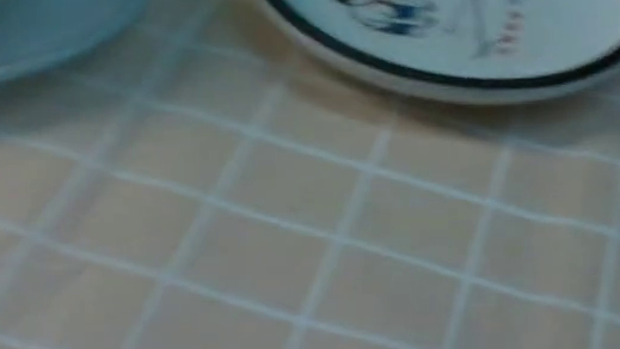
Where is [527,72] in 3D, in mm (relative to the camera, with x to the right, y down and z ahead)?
(91, -43, 451)

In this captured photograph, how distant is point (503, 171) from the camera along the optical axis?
41.8 cm

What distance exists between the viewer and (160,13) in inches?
18.28

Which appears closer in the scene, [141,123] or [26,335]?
[26,335]

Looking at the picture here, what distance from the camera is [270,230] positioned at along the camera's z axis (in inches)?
15.12

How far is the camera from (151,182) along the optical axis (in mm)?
395

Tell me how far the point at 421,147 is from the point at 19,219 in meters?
0.151

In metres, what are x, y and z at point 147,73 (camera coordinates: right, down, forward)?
(-0.064, -0.040, 0.437)

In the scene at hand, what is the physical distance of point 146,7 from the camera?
466 mm

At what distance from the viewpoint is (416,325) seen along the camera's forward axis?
36.0cm

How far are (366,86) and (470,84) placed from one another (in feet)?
0.158

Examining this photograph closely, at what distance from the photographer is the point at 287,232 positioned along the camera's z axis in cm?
38.4

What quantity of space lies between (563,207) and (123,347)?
0.172 m

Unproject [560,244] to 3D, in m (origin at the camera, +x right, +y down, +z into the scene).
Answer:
(0.092, 0.026, 0.393)

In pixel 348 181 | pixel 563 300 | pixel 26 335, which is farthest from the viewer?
pixel 348 181

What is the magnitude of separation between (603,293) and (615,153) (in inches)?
2.97

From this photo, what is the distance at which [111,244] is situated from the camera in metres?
0.372

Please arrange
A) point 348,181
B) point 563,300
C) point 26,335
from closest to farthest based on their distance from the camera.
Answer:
point 26,335 < point 563,300 < point 348,181

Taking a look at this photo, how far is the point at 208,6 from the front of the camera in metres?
0.472

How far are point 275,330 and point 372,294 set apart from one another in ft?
0.121

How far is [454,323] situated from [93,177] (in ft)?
0.454

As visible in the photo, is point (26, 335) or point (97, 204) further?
point (97, 204)
